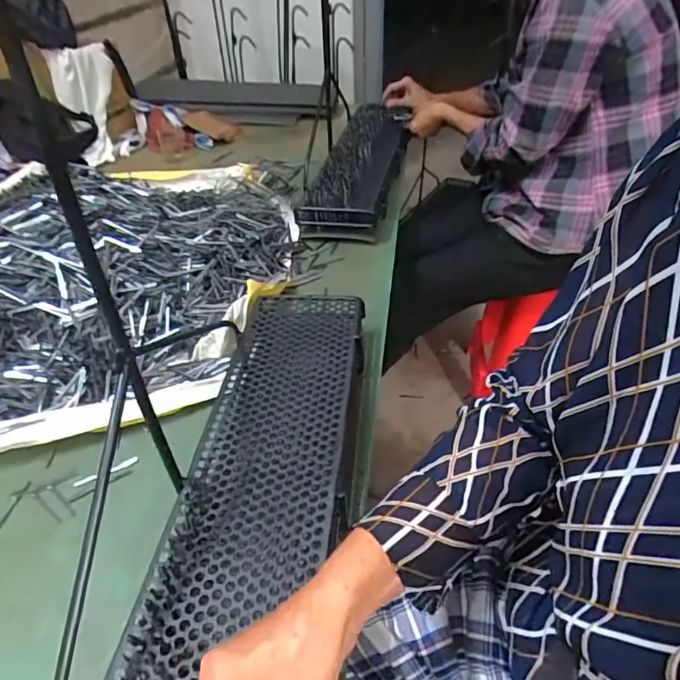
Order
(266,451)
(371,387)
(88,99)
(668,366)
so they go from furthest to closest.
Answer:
(88,99) > (371,387) > (266,451) > (668,366)

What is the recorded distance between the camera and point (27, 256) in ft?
2.473

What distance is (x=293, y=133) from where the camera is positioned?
1.472 meters

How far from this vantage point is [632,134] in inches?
35.04

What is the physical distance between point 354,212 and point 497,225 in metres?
0.323

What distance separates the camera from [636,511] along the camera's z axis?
267 millimetres

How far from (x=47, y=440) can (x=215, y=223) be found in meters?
0.478

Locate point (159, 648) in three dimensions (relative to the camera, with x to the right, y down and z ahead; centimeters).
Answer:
(-12.8, 22.0, 35.7)

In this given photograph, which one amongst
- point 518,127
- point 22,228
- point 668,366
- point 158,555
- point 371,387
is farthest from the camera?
point 518,127

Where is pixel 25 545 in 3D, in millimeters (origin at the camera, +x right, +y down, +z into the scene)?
(-314, 205, 500)

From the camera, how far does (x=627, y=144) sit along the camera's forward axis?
0.897m

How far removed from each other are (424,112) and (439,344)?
723 mm

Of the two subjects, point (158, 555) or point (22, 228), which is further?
point (22, 228)

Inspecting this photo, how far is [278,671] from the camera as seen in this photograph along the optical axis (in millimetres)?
274

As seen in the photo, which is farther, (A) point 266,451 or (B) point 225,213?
(B) point 225,213

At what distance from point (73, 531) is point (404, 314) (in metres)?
0.722

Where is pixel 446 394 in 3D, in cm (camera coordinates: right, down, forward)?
(32.3, 16.4, 151.7)

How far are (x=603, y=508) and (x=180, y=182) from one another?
106.0cm

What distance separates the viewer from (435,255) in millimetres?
1026

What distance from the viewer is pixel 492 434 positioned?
1.228 ft

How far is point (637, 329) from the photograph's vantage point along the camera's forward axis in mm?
267

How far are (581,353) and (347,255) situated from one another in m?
0.635

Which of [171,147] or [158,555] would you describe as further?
[171,147]
